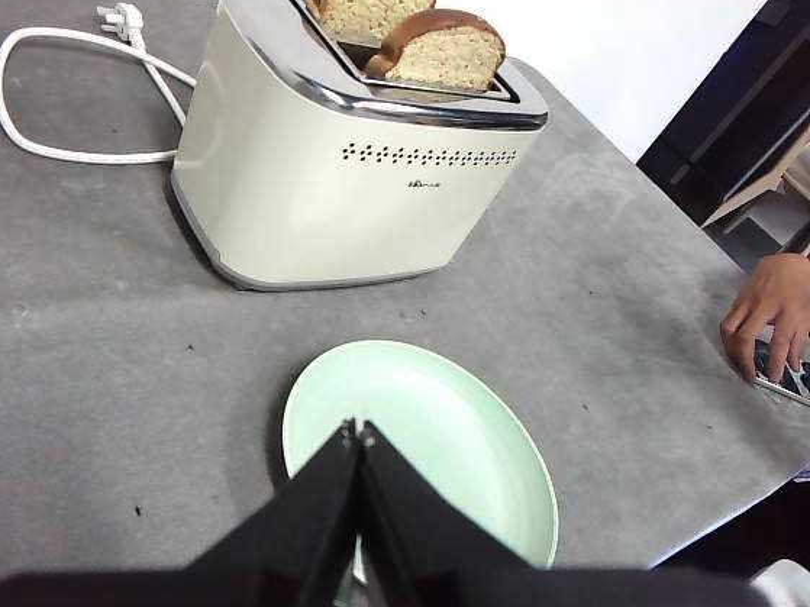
- required jaw opening for the bread near (x=448, y=48): 48 mm
- distance between the bread near (x=448, y=48) and the toaster near (x=322, y=174): 115 mm
